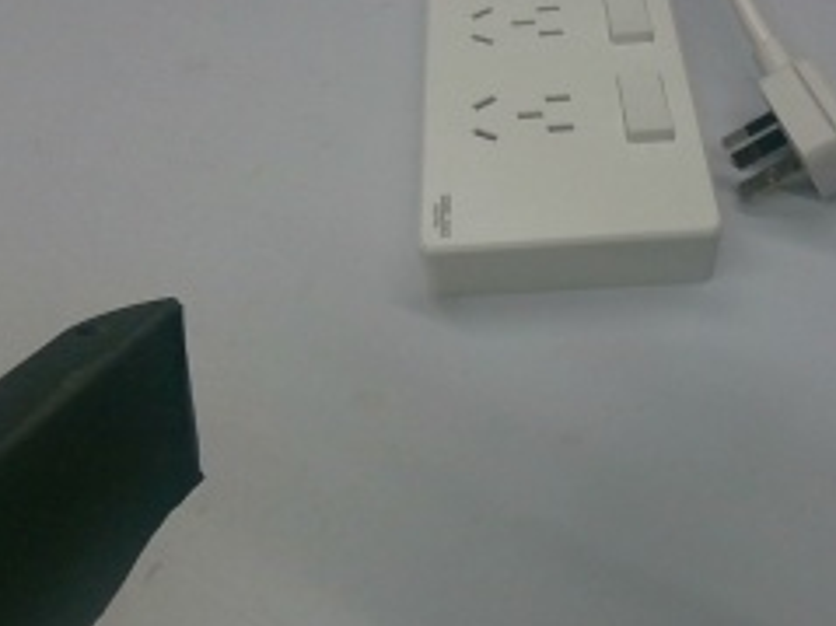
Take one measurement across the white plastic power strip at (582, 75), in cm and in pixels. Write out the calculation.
Physical size ~ 8.3 cm
Edge pixels: (428, 75), (683, 75)
Size in the image = 683 - 428 = 255 px
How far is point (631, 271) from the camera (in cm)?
22.5
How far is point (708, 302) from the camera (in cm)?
22.6
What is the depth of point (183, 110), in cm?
28.8
